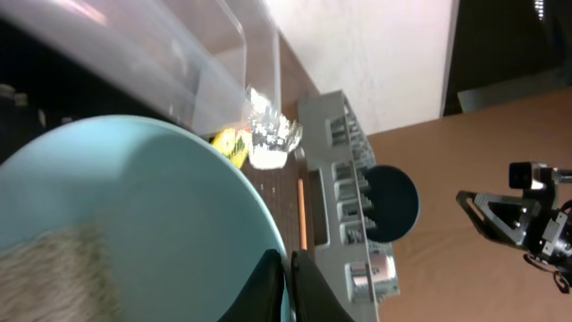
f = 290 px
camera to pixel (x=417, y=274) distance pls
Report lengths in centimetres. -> 100.2
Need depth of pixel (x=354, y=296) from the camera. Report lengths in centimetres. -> 49.8
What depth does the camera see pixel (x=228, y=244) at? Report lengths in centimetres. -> 13.0
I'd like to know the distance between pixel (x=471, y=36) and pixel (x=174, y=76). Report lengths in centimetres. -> 88.7
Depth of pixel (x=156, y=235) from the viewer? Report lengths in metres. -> 0.139
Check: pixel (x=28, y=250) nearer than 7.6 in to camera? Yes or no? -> yes
